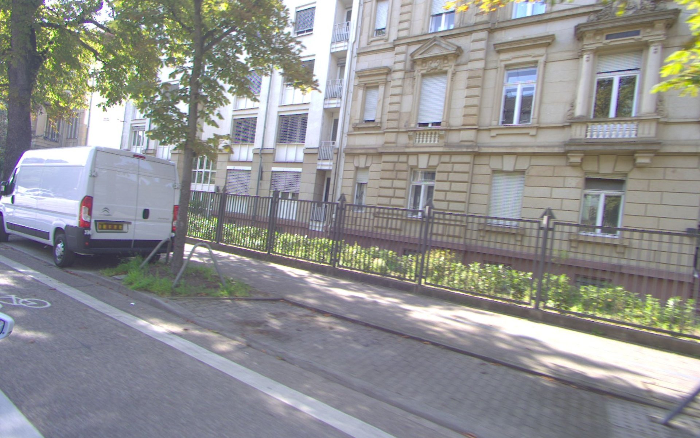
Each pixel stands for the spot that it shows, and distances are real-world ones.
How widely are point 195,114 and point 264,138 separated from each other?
1335 centimetres

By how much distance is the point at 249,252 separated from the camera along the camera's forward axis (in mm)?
11692

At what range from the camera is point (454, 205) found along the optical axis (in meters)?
14.1

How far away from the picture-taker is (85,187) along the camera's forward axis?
6.99 metres

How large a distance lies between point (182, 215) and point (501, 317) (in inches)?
258

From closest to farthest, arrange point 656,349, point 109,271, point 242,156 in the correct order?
point 656,349 → point 109,271 → point 242,156

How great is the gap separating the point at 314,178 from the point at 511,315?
12606mm

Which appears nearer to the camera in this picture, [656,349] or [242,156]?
[656,349]

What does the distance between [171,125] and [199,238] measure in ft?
32.7

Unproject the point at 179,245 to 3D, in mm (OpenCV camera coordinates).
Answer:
(-3389, 320, 7069)

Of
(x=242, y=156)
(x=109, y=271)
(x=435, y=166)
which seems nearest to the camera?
(x=109, y=271)

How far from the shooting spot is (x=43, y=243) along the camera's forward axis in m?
8.12

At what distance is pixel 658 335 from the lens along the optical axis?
624cm

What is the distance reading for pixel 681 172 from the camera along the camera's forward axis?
35.1 ft

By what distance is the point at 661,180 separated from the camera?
11.0 meters

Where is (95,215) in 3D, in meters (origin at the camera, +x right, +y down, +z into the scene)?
(-5.12, -0.25, 7.19)

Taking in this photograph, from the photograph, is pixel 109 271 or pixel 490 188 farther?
pixel 490 188

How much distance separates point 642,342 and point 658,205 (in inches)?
268

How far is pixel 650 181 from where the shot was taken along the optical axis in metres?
11.1

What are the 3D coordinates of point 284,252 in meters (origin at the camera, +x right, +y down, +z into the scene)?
(-2.18, 0.73, 11.63)

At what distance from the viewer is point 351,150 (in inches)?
661

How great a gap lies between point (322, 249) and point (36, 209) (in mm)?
6934
